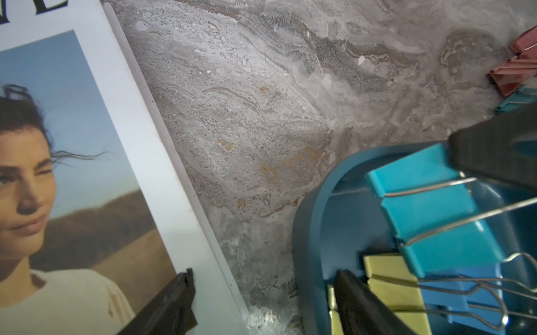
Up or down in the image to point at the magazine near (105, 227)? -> The gripper should go up.
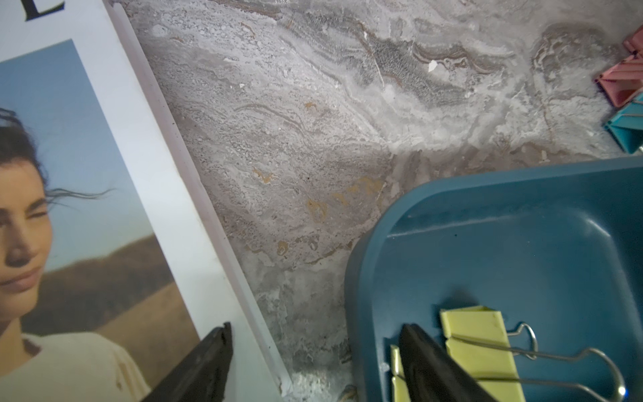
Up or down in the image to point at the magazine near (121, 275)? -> The gripper should go up.
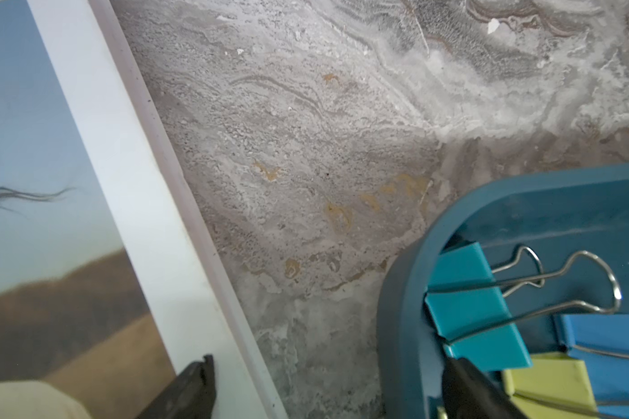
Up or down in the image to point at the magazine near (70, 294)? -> The gripper should go up.
